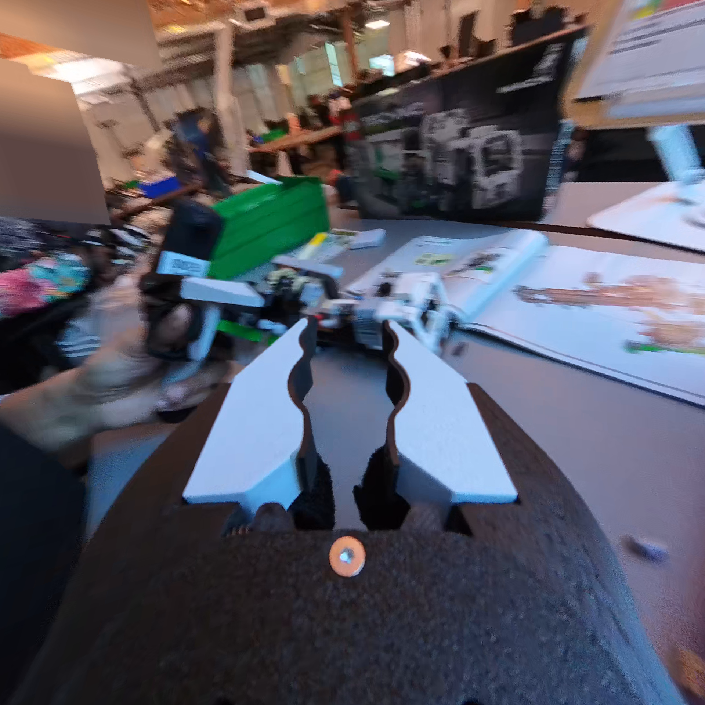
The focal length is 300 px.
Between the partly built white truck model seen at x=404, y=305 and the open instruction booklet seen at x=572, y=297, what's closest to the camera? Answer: The partly built white truck model.
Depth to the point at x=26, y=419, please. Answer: Looks like 25.6cm.
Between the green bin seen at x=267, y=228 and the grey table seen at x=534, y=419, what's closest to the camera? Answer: The grey table, by the look of it.
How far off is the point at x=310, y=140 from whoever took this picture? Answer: Its depth is about 294.1cm.
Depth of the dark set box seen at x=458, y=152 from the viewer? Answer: Its depth is about 43.6cm.
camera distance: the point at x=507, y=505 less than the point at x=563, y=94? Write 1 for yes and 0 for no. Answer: 1
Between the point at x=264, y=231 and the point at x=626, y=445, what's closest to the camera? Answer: That's the point at x=626, y=445.
